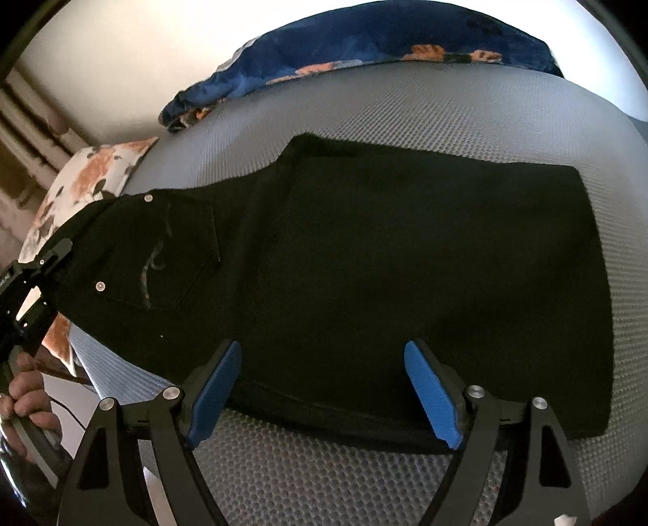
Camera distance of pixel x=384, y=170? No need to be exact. Close to 187 mm.
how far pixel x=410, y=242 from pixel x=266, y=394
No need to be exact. About 135 mm.
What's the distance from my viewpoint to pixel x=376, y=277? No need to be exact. Roughly 153 mm.
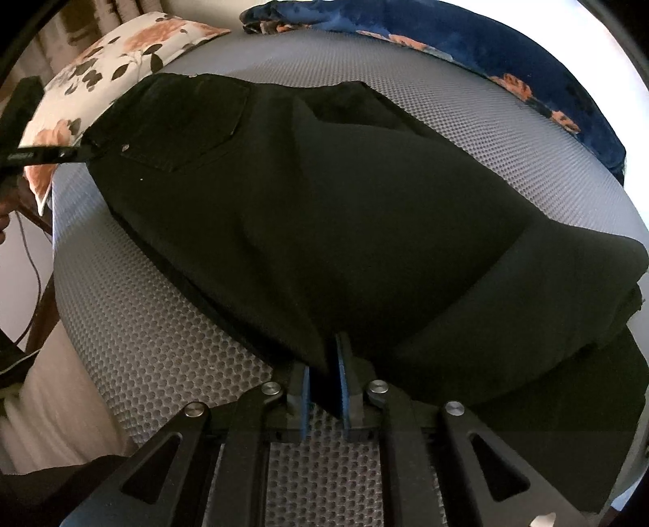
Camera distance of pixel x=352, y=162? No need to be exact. Close to 151 mm.
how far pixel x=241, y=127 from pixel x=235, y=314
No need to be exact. About 152 mm.
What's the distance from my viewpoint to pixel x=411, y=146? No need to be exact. Roughly 151 mm.
